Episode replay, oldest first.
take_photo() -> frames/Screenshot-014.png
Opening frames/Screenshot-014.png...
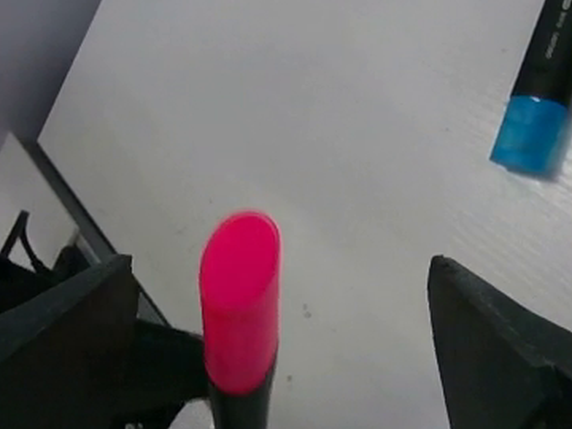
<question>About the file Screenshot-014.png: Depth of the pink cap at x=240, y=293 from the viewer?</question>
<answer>4.8 in</answer>
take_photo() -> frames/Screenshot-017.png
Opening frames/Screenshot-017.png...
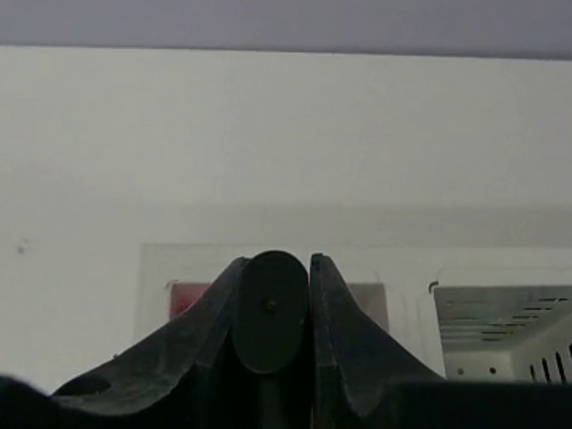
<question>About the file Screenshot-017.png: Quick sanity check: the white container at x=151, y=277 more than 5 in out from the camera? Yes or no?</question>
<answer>yes</answer>
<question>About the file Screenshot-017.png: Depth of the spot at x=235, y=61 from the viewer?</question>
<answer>16.8 in</answer>
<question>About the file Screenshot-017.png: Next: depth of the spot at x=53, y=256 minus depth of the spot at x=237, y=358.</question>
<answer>9.7 in</answer>
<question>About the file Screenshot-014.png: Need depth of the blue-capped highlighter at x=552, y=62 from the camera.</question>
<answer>10.8 in</answer>
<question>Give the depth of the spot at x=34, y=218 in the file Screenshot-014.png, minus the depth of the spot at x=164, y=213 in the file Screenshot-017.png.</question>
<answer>8.8 in</answer>
